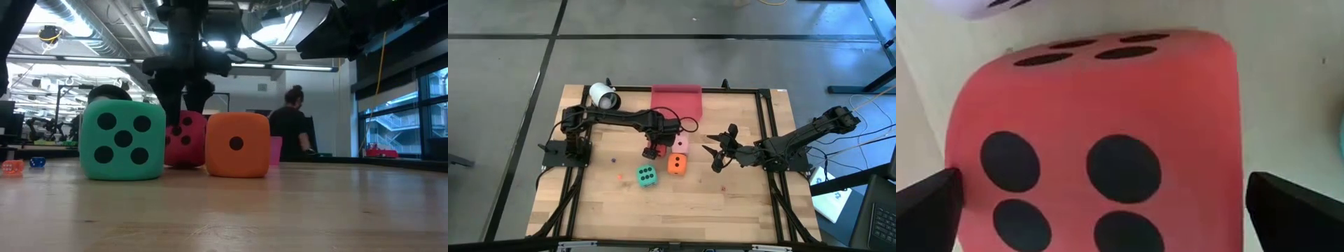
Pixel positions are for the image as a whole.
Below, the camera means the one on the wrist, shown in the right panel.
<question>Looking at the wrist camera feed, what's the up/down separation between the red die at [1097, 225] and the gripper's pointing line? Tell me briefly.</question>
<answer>You need 0.4 cm down.</answer>
